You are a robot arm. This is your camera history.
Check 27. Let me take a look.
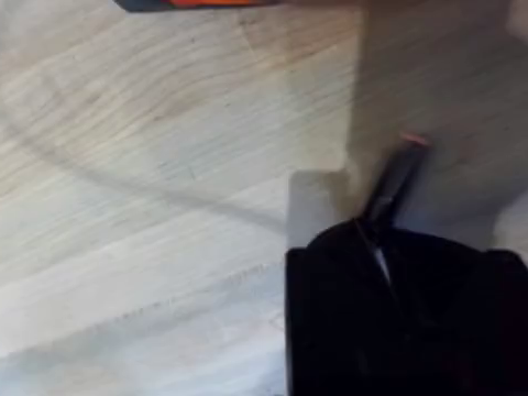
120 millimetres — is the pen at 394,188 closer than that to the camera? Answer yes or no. No
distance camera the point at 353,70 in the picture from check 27 About 174 millimetres
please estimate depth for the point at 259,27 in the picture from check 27 About 168 millimetres
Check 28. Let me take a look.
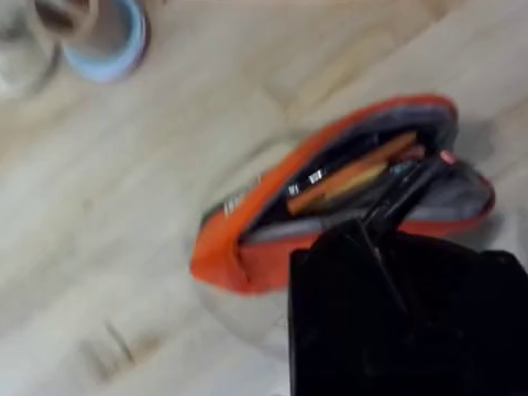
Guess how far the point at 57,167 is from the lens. About 403 millimetres
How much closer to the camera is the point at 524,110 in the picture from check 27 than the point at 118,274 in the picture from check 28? 212 millimetres
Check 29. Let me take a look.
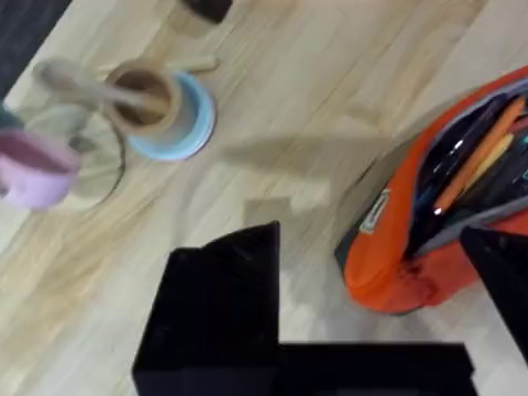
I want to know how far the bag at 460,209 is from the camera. About 297 millimetres
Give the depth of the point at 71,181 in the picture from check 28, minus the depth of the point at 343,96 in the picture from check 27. 221 millimetres
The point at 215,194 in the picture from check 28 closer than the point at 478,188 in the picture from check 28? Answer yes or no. No
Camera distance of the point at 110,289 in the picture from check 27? About 233 millimetres
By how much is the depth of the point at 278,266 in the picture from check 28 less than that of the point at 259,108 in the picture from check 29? 63 millimetres
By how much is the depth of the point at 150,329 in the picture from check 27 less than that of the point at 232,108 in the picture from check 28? 123 millimetres
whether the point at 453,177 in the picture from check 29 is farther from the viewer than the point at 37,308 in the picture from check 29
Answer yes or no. No
